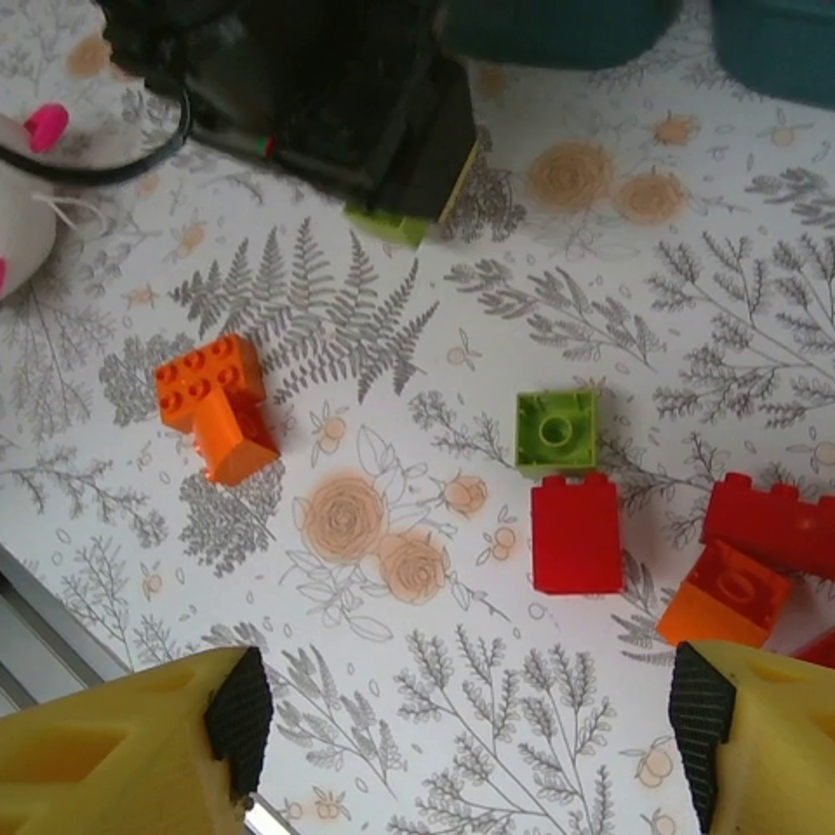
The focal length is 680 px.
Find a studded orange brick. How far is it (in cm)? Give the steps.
Pixel: (227, 364)
Edge pixels: (158, 403), (258, 362)
Size in pixels = √((258 - 158)² + (403 - 362)²) = 108 px
Actual size ≈ 5.1 cm
Distance = focal length · actual size / size in pixels = 680 · 5.1 / 108 = 32.1 cm
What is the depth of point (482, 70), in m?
0.365
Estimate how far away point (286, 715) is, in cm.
28.7
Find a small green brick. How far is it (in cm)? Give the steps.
Pixel: (555, 421)
Edge pixels: (515, 434), (595, 434)
Size in pixels = 595 - 515 = 80 px
Actual size ≈ 3.2 cm
Distance = focal length · actual size / size in pixels = 680 · 3.2 / 80 = 27.2 cm
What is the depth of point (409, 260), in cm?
34.0
